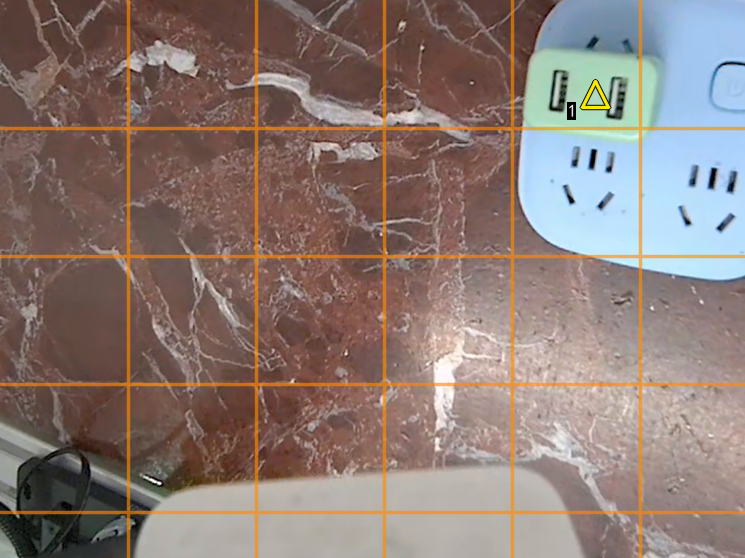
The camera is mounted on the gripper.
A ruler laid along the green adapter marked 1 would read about 41 millimetres.
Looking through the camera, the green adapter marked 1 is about 238 millimetres away.
